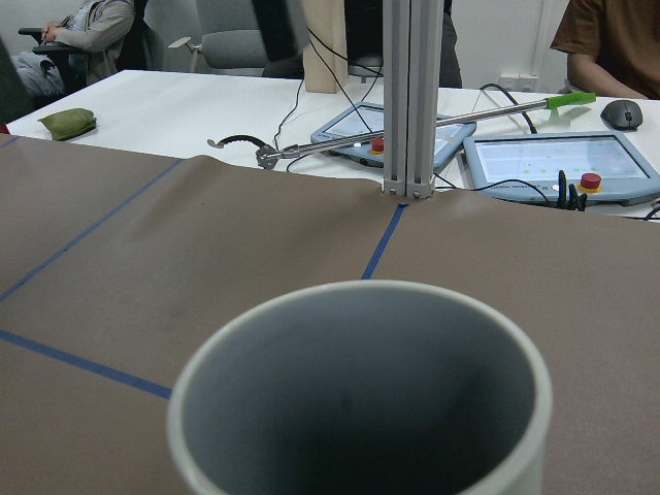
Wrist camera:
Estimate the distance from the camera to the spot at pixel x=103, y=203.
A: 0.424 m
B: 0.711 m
B
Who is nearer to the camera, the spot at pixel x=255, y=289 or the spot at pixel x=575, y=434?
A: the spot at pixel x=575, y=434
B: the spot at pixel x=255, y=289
A
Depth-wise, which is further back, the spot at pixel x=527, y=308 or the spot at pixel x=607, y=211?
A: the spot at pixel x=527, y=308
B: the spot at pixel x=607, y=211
B
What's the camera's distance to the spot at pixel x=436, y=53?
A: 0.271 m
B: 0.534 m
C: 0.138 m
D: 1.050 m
B
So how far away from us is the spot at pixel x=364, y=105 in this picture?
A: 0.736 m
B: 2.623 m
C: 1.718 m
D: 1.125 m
D
